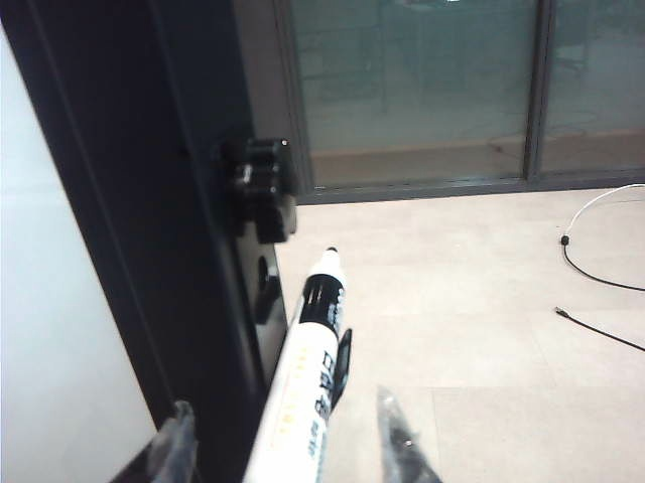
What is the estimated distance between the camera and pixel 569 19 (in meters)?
1.75

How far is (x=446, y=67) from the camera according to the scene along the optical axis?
186.7cm

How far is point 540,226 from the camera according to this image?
1868 mm

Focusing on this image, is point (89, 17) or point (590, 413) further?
point (590, 413)

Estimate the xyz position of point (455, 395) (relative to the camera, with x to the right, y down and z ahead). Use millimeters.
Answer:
(316, 390, 1148)

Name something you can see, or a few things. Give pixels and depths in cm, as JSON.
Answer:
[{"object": "pen", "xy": [303, 386], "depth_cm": 10.2}]

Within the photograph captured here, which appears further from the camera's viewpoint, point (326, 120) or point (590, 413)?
point (326, 120)

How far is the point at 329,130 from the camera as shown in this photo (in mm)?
2029

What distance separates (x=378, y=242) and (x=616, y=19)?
1.24 m

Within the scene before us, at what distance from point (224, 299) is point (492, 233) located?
188.8 centimetres

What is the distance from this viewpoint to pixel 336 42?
1.85m

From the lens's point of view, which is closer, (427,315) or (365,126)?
(427,315)

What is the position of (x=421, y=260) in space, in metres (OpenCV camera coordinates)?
(0.351, 0.076, 1.719)

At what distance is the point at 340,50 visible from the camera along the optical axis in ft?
6.12

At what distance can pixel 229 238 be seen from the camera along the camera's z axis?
3.49 inches

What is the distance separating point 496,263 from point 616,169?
0.83 metres

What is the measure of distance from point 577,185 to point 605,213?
0.20 meters

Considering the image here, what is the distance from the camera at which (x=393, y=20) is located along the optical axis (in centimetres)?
180.0
